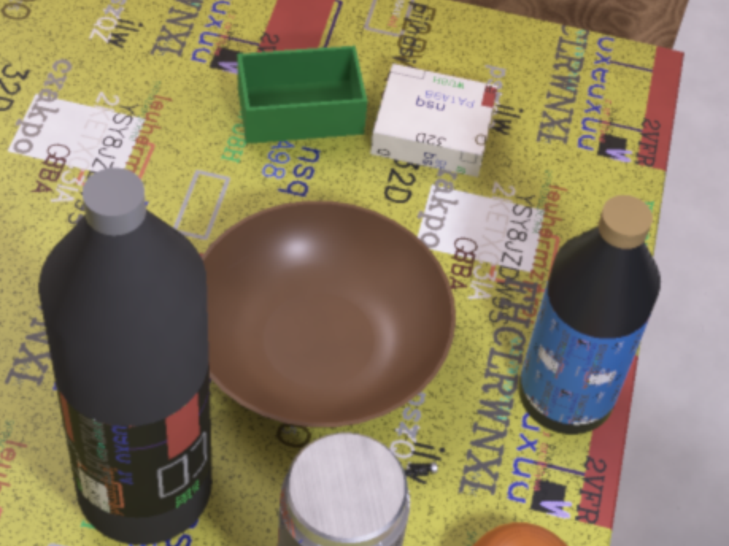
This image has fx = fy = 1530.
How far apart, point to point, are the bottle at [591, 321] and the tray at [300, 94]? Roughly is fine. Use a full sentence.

The estimated distance from the tray at [300, 94] to the bottle at [591, 321] is 370 millimeters.

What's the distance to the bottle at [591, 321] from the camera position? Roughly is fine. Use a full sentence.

By my estimate, the bottle at [591, 321] is 932 millimeters from the camera.

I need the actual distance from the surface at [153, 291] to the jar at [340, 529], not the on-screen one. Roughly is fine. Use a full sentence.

The estimated distance from the jar at [340, 529] to the surface at [153, 291] is 180 millimeters.

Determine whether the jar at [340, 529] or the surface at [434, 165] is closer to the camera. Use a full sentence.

Of the jar at [340, 529] and the surface at [434, 165], the camera is closer to the jar at [340, 529].

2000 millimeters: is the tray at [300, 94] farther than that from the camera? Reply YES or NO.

NO

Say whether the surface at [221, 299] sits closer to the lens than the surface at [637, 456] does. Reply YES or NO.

YES

